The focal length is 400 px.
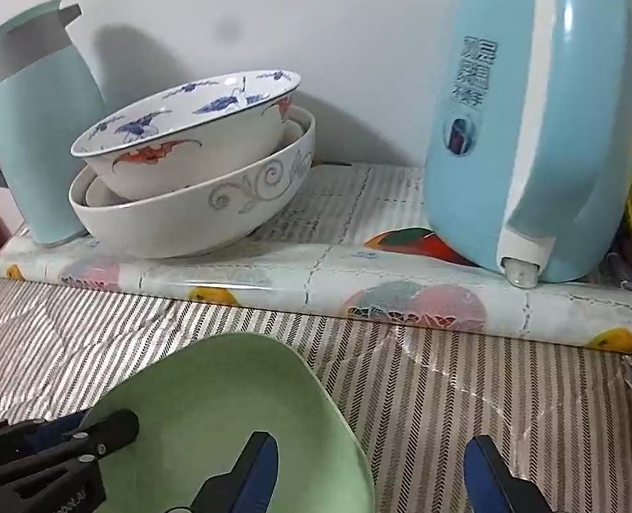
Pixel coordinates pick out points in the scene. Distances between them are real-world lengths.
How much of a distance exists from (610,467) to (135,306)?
0.323 m

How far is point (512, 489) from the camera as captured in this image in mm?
73

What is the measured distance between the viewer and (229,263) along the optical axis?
26.8cm

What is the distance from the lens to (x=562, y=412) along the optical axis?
17.2 centimetres

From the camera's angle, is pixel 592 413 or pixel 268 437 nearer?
pixel 268 437

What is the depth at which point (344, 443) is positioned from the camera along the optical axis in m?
0.154

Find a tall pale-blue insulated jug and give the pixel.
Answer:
(36, 125)

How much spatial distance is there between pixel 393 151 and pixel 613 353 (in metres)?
0.263

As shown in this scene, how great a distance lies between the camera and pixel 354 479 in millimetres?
145

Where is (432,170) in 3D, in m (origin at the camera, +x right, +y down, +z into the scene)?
(0.077, -0.060, 0.259)

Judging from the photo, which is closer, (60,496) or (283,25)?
(60,496)

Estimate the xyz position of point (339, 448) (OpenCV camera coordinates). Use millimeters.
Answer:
(9, 81, 156)

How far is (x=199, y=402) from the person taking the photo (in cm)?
19.7

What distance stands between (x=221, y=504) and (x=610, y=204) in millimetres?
250

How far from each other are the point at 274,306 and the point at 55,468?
6.10 inches

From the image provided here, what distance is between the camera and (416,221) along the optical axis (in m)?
0.303

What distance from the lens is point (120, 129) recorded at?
1.044ft
